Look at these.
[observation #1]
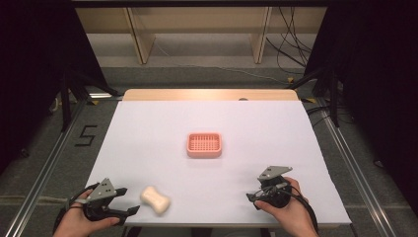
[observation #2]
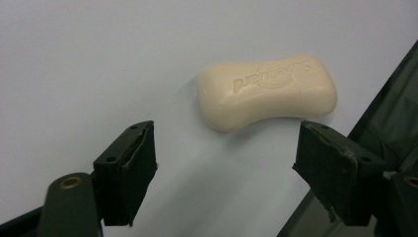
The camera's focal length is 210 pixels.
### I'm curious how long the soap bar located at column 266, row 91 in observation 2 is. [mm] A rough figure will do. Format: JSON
{"value_mm": 95}

